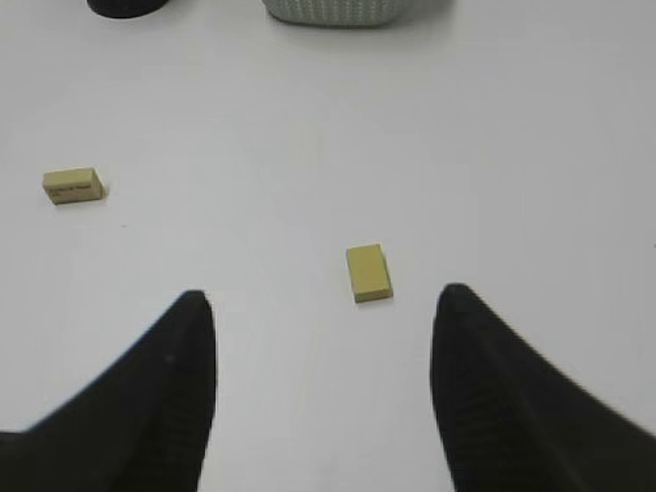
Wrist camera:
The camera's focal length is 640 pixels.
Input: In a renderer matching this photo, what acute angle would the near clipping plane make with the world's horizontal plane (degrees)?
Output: around 34 deg
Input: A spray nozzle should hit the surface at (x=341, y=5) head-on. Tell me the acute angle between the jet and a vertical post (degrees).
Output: around 83 deg
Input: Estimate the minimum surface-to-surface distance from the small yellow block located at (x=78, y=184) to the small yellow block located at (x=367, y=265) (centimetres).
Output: around 17 cm
